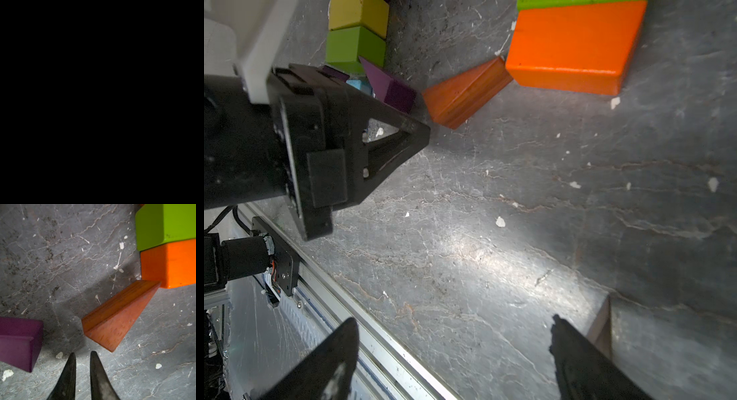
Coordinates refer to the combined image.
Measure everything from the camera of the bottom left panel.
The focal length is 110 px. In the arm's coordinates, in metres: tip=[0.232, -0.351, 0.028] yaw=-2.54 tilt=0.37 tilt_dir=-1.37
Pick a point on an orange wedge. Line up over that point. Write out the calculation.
Orange wedge: pixel (116, 319)
Where the gripper would land: (80, 350)
Offset right in the image ≈ 0.021 m
Offset up in the image ≈ 0.038 m
Image right, in the arm's axes = (cos(yaw), sin(yaw)) = (cos(-2.54), sin(-2.54)) = (-0.824, -0.566)
Image up, in the arm's axes = (-sin(yaw), cos(yaw)) = (0.566, -0.824)
Move = offset right · image right + offset up · image up = 0.021 · (-0.824, -0.566) + 0.038 · (0.566, -0.824) = (0.004, -0.043) m
Target = tip + move = (0.232, -0.351) + (0.004, -0.043) = (0.236, -0.394) m
Length of the move = √(0.004² + (-0.043)²) = 0.043 m
Lined up before moving (within 0.02 m)? 0.043 ≥ 0.02, so no
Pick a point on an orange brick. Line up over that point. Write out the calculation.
Orange brick: pixel (187, 260)
Where the gripper would land: (80, 350)
Offset right in the image ≈ 0.071 m
Offset up in the image ≈ 0.076 m
Image right, in the arm's axes = (cos(yaw), sin(yaw)) = (cos(-2.54), sin(-2.54)) = (-0.824, -0.566)
Image up, in the arm's axes = (-sin(yaw), cos(yaw)) = (0.566, -0.824)
Move = offset right · image right + offset up · image up = 0.071 · (-0.824, -0.566) + 0.076 · (0.566, -0.824) = (-0.015, -0.103) m
Target = tip + move = (0.232, -0.351) + (-0.015, -0.103) = (0.217, -0.454) m
Length of the move = √((-0.015)² + (-0.103)²) = 0.104 m
Lined up before moving (within 0.02 m)? 0.104 ≥ 0.02, so no
